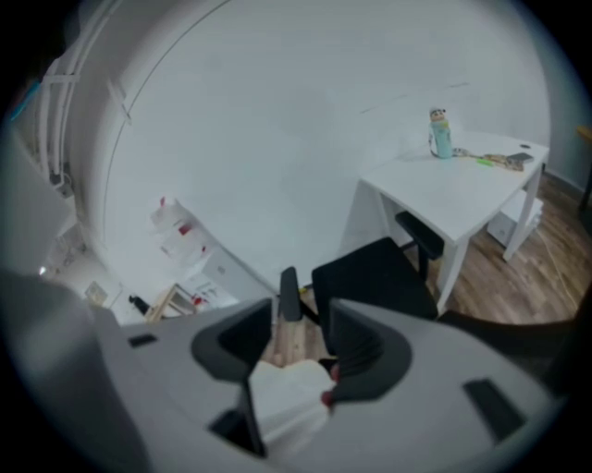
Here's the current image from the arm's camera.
what is distance of the spot at pixel x=221, y=260 to the camera
A) 95.9 cm
B) 62.2 cm
A) 95.9 cm
Work out how far the spot at pixel x=291, y=211 is from the camera's viewpoint.
A) 24.1 cm
B) 56.3 cm
C) 36.8 cm
D) 86.1 cm
D) 86.1 cm
the spot at pixel x=371, y=141 further than 40 cm from cam
A) No
B) Yes
B) Yes
Not the pixel distance, the real one: how far is the spot at pixel x=188, y=151 from the spot at pixel x=371, y=141?
A) 355.0 cm
B) 105.7 cm
C) 193.7 cm
B) 105.7 cm
What's the depth of the spot at pixel x=188, y=151 in this frame?
A) 35.7 cm
B) 63.8 cm
B) 63.8 cm
Distance of the spot at pixel x=260, y=164 from the lens?
A) 70.6 cm
B) 148.9 cm
A) 70.6 cm
What's the depth of the spot at pixel x=294, y=201 in this frame?
A) 41.1 cm
B) 166.3 cm
C) 20.4 cm
D) 82.6 cm
D) 82.6 cm
please estimate depth for the spot at pixel x=261, y=220
A) 90.1 cm
B) 51.4 cm
A) 90.1 cm
